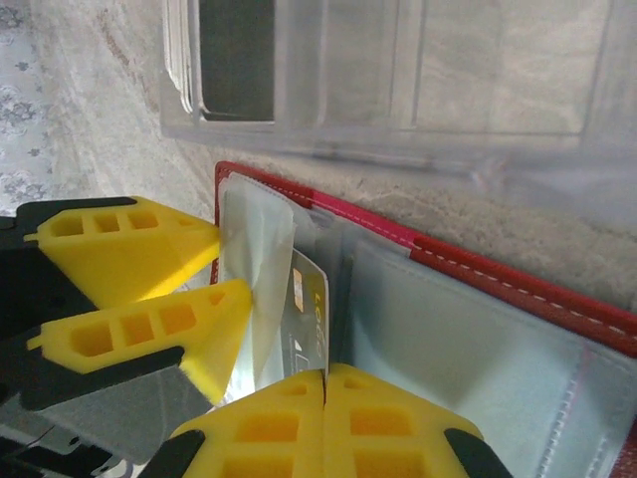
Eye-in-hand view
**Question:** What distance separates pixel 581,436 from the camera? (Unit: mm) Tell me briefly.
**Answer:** The range from the camera to pixel 581,436 is 72 mm.

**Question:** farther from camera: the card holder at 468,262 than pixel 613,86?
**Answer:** yes

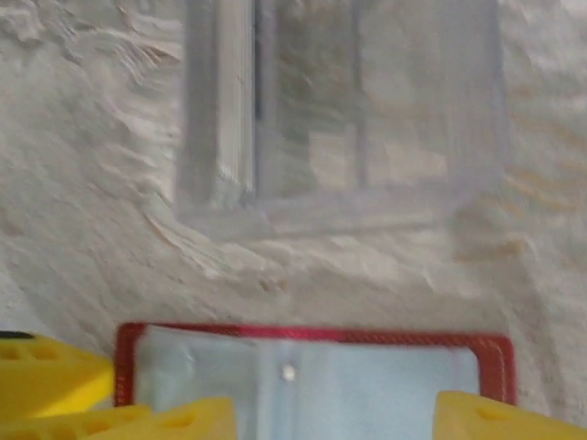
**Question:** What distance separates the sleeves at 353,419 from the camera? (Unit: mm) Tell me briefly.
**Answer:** The range from the camera to the sleeves at 353,419 is 163 mm.

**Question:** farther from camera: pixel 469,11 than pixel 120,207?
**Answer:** no

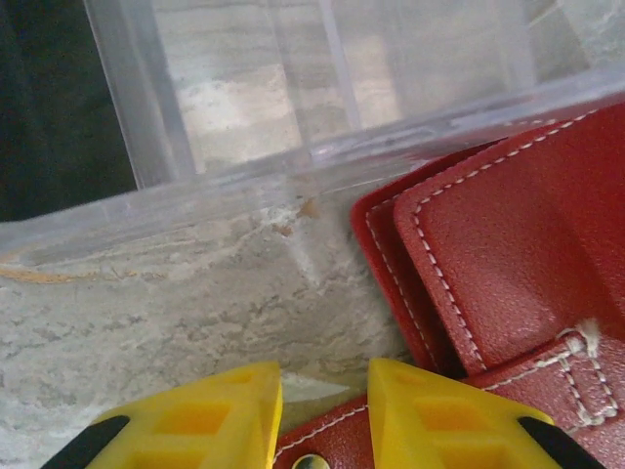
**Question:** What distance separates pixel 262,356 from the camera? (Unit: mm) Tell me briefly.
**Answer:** The range from the camera to pixel 262,356 is 93 mm.

